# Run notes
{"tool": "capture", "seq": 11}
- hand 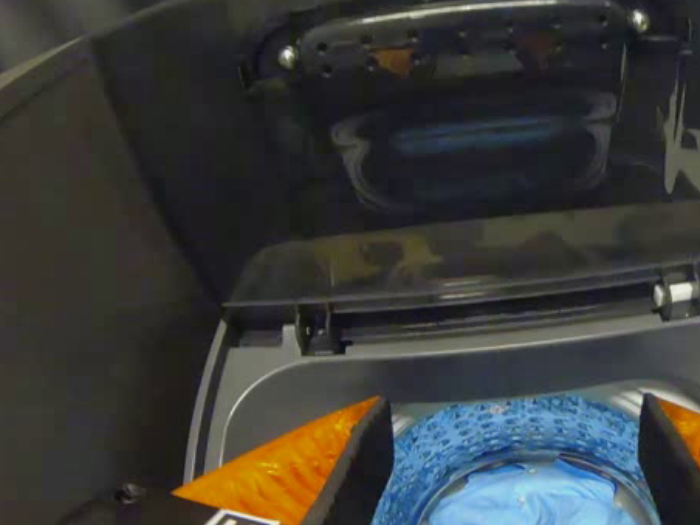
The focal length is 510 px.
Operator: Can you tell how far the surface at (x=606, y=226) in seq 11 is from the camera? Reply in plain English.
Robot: Around 245 mm.
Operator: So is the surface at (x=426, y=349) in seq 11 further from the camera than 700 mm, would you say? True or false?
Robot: False
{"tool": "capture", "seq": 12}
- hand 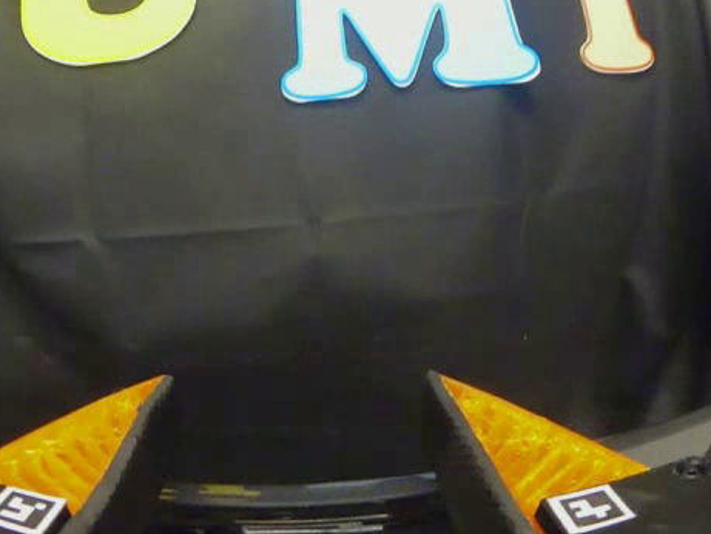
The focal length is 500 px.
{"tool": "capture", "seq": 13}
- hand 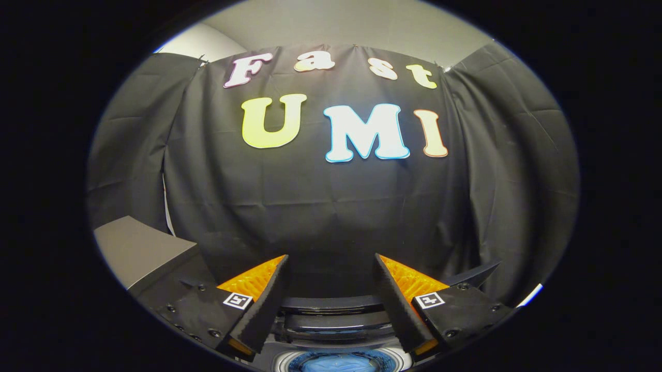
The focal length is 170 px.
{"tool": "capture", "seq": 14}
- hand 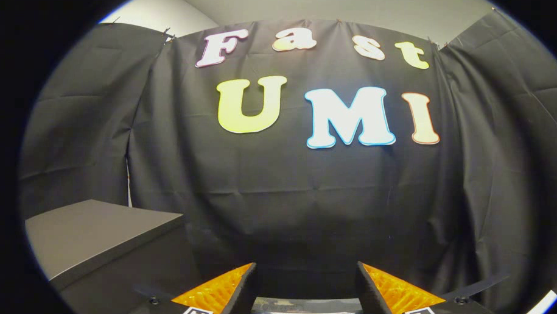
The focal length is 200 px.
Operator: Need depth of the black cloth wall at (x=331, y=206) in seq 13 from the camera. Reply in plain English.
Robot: The black cloth wall at (x=331, y=206) in seq 13 sits about 688 mm away.
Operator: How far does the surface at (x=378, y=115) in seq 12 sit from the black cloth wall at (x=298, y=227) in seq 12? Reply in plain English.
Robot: ~203 mm
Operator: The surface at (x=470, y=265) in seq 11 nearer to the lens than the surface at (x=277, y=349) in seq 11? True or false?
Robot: True
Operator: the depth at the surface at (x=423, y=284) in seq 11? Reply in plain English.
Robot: Around 301 mm.
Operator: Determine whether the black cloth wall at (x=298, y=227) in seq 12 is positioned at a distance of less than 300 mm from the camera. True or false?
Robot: False
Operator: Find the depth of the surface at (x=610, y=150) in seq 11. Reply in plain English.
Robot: 212 mm or so.
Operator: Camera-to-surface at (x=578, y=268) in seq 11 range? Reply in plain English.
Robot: 267 mm.
